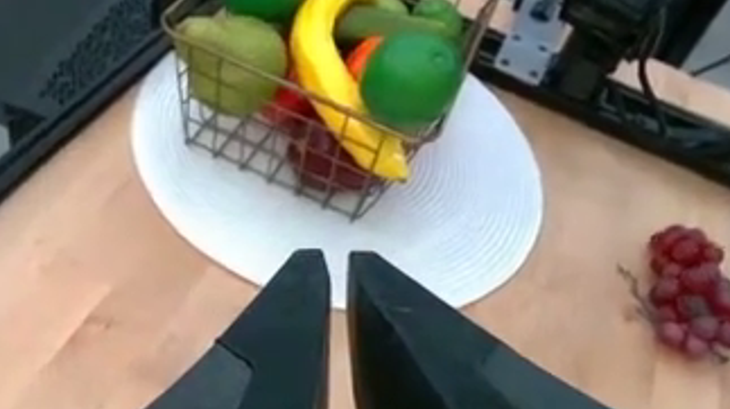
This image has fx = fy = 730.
### If the pear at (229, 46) slides left in the image, does the sideways gap between it and the green lime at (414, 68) get smaller?
no

### With pixel x increasing to the right, is the image centre's x minus the pear's x-coordinate negative or positive?
positive

